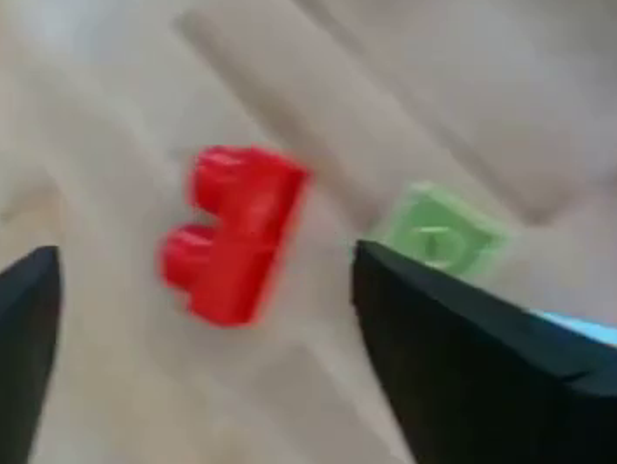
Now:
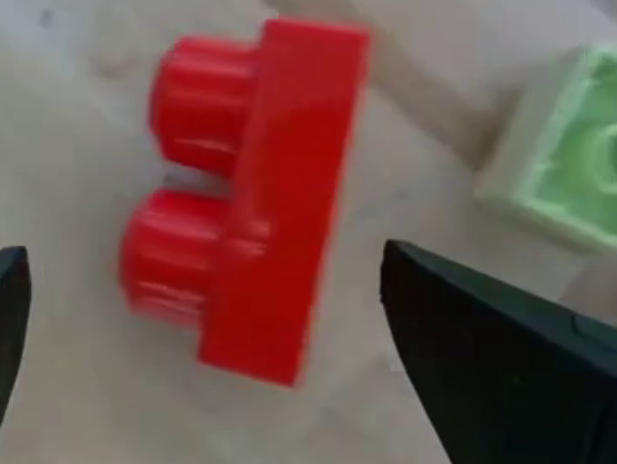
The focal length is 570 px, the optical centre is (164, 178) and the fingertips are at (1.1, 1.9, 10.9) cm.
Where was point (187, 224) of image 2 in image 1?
[196, 241]
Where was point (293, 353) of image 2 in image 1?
[245, 310]
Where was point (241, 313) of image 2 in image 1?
[214, 287]
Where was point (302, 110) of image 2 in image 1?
[257, 192]
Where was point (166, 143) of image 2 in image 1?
[194, 199]
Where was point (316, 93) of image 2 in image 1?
[264, 185]
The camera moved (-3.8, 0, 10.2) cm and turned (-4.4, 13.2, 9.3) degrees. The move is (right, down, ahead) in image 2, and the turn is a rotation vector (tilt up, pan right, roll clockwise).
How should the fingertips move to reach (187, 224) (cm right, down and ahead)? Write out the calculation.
In image 1: (196, 241)
Lens distortion: small
Corrected for the turn = (196, 241) rotated by (4.4, -13.2, -9.3) degrees = (71, 202)
Disparity in x = 71 - 187 = -116 px
Pixels from centre = 71 - 164 = -93 px
Depth = (focal length · move right - pixels from centre · move ahead) / disparity = (570 · (-3.8) - (-93) · 10.2) / (-116) = (-2166 - (-948.6)) / (-116) = -1217.4 / (-116) = 10.5 cm
Right of the camera = (x - centre x) · depth / focal length = (187 - 164) · 10.5 / 570 = 0.4 cm
Down from the camera = (y - centre y) · depth / focal length = (224 - 178) · 10.5 / 570 = 0.8 cm
Offset = (right, down, depth) - fingertips = (0.4, 0.8, 10.5) - (1.1, 1.9, 10.9) = (-0.7, -1.1, -0.4) cm
Is that point where the fingertips would close? maybe
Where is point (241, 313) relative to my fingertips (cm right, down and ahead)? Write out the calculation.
In image 1: (214, 287)
Lens distortion: small
Corrected for the turn = (214, 287) rotated by (4.4, -13.2, -9.3) degrees = (96, 244)
Disparity in x = 96 - 241 = -145 px
Pixels from centre = 96 - 164 = -68 px
Depth = (focal length · move right - pixels from centre · move ahead) / disparity = (570 · (-3.8) - (-68) · 10.2) / (-145) = (-2166 - (-693.6)) / (-145) = -1472.4 / (-145) = 10.2 cm
Right of the camera = (x - centre x) · depth / focal length = (241 - 164) · 10.2 / 570 = 1.4 cm
Down from the camera = (y - centre y) · depth / focal length = (313 - 178) · 10.2 / 570 = 2.4 cm
Offset = (right, down, depth) - fingertips = (1.4, 2.4, 10.2) - (1.1, 1.9, 10.9) = (0.3, 0.5, -0.7) cm
Is that point where the fingertips would close? yes
